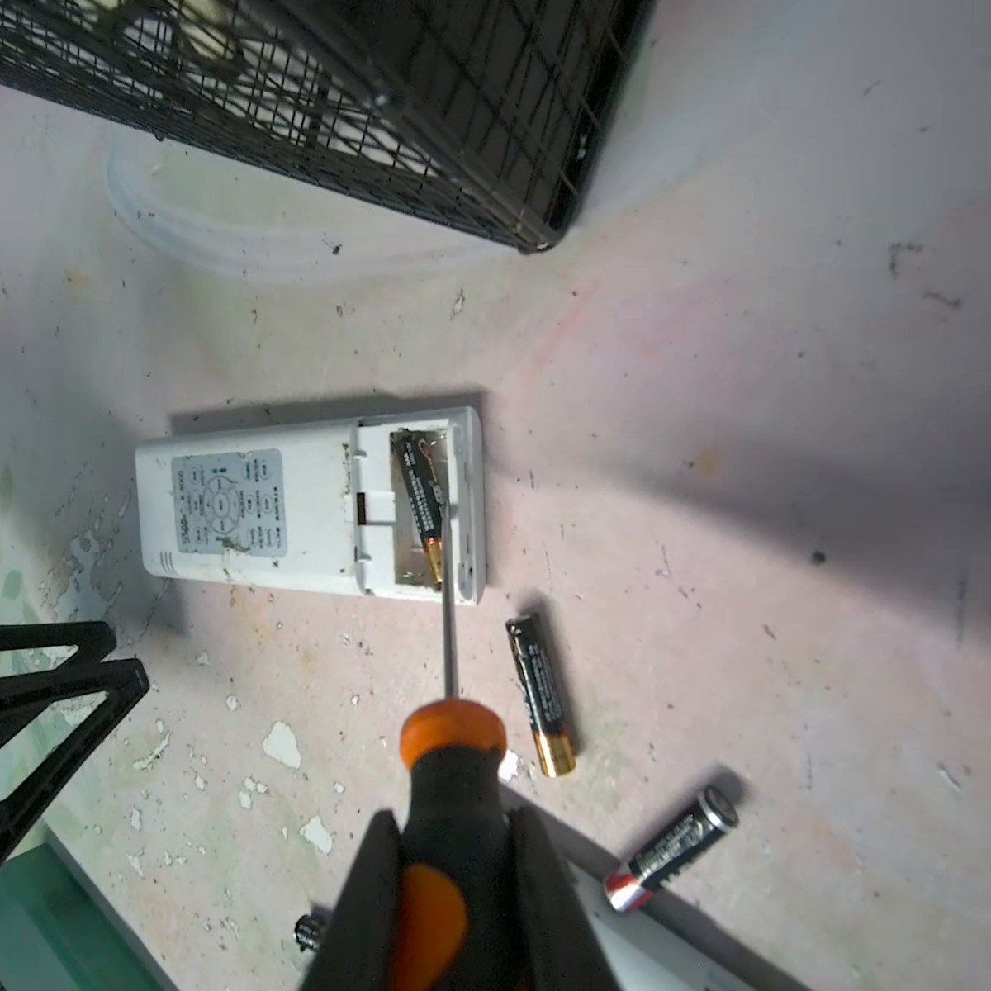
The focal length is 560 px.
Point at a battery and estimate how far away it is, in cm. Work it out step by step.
Position in the image: (708, 820)
Opposite edges: (613, 906), (728, 799)
Size in the image = sqrt((728 - 613)**2 + (906 - 799)**2) = 157 px
Real size ~ 4.3 cm
Depth = focal length * real size / size in the image = 560 * 4.3 / 157 = 15.3 cm
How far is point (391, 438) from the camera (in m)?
0.173
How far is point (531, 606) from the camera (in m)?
0.170
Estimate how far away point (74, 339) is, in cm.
27.9
